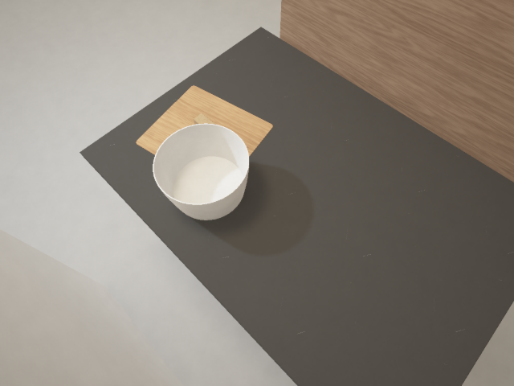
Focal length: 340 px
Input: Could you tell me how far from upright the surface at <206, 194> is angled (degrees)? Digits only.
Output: 90
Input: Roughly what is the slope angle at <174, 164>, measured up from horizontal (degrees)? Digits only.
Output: 81
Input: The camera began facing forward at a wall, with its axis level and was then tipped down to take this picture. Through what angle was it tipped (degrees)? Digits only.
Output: 62
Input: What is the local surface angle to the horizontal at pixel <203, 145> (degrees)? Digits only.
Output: 81
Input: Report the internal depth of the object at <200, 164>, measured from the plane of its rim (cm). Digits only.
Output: 10.4
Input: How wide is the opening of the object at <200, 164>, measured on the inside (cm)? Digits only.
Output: 19.5
